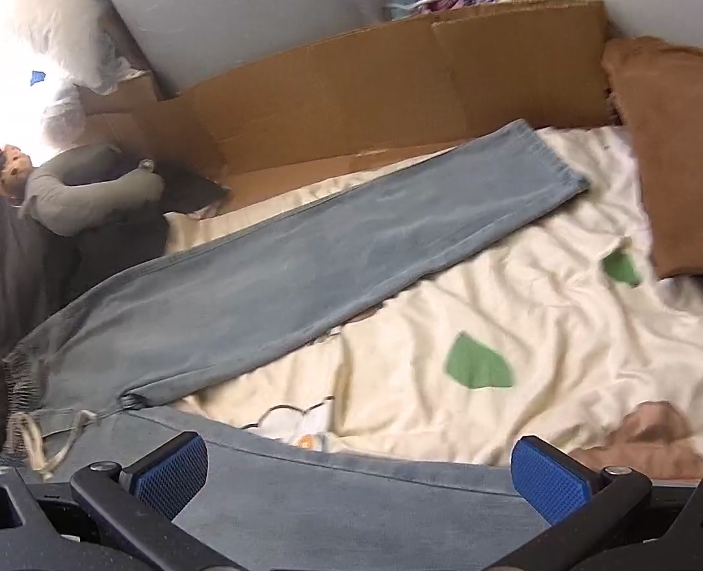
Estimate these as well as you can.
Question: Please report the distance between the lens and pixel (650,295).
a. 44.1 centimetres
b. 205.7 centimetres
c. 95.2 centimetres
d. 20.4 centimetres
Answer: a. 44.1 centimetres

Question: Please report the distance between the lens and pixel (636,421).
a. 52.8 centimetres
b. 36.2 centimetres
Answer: b. 36.2 centimetres

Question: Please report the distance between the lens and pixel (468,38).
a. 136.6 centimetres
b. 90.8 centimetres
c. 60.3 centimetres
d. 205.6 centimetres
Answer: c. 60.3 centimetres

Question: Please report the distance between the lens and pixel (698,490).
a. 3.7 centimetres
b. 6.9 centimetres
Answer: b. 6.9 centimetres

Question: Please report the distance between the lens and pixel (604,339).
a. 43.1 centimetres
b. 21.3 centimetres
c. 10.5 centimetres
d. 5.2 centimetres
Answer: a. 43.1 centimetres

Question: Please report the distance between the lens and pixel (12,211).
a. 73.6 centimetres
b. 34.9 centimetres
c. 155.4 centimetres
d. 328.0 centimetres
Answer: a. 73.6 centimetres

